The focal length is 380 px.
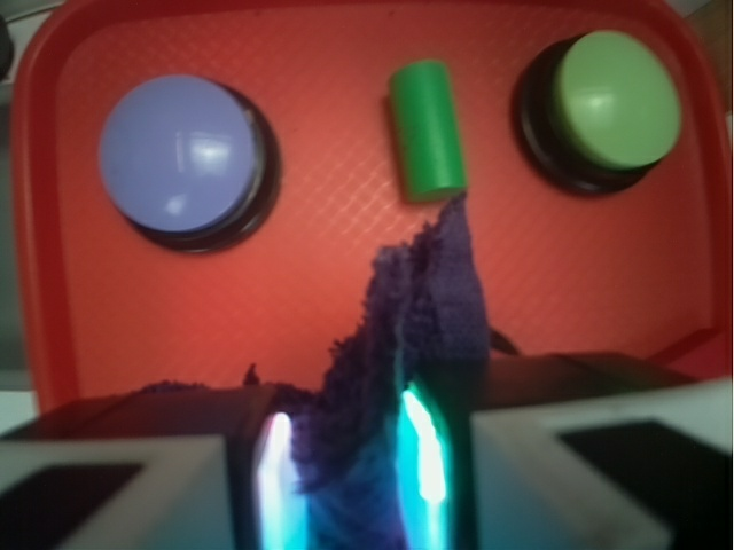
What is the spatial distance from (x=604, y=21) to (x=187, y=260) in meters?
0.260

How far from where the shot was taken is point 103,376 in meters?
0.188

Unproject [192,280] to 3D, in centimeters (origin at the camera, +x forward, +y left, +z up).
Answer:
(18.7, 7.8, 0.0)

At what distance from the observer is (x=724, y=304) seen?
0.201 m

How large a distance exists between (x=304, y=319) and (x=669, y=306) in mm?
205

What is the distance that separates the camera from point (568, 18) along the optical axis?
0.621 feet

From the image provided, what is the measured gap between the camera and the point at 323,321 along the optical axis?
19.1 centimetres

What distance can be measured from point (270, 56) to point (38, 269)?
0.153m

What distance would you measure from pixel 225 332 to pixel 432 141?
0.134 metres

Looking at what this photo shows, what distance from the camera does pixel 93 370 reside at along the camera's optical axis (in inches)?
7.40

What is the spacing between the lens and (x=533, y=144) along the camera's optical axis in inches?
7.23

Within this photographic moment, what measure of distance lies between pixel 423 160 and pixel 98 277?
0.554ft

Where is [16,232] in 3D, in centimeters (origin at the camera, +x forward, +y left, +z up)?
(17.0, 16.1, 2.4)

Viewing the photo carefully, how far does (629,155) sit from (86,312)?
27.4 centimetres

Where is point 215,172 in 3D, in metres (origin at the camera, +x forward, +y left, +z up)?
(0.155, 0.055, 0.045)

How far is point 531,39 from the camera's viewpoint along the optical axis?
0.188 m

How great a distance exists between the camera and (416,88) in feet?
0.538

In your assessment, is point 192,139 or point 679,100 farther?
point 679,100

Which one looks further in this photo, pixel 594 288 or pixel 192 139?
pixel 594 288

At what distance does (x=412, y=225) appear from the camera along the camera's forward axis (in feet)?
0.624
